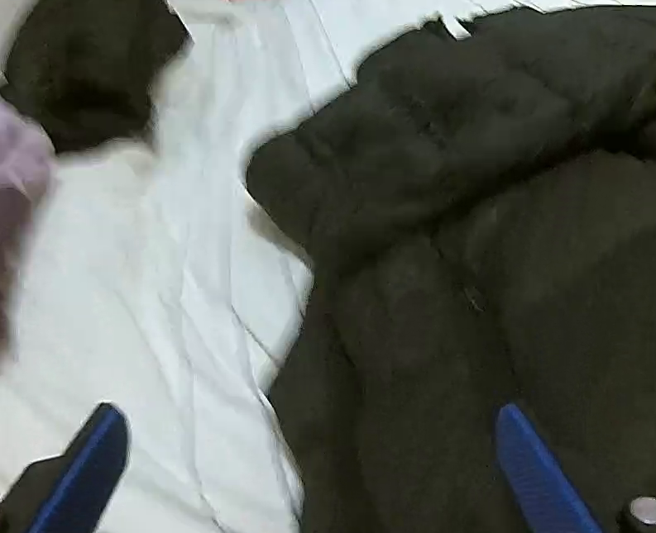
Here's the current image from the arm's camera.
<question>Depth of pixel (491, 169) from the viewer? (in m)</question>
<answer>Depth: 0.274 m.</answer>
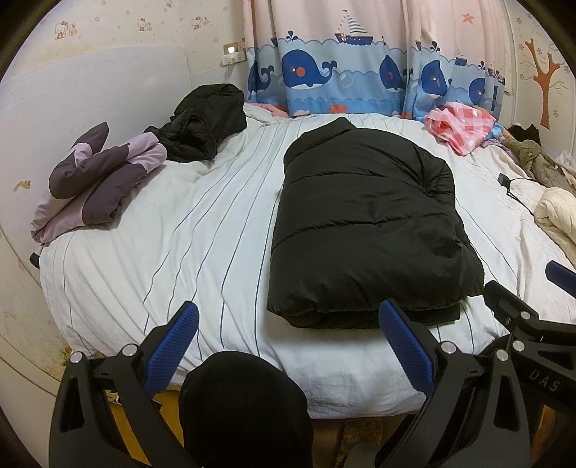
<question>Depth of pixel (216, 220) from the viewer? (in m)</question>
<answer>Depth: 0.464 m.</answer>
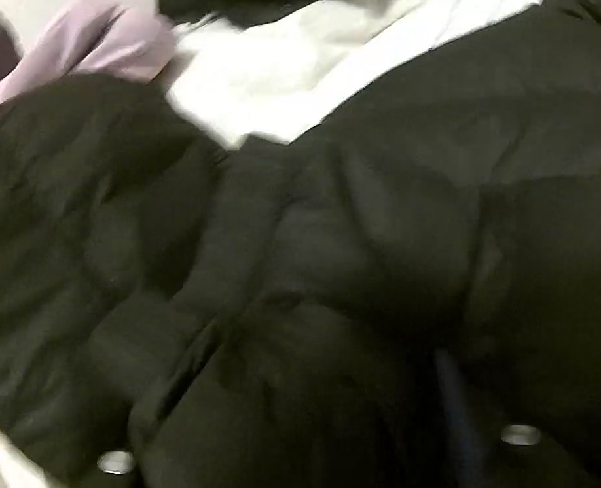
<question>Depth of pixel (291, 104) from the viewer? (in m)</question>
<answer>Depth: 0.309 m.</answer>
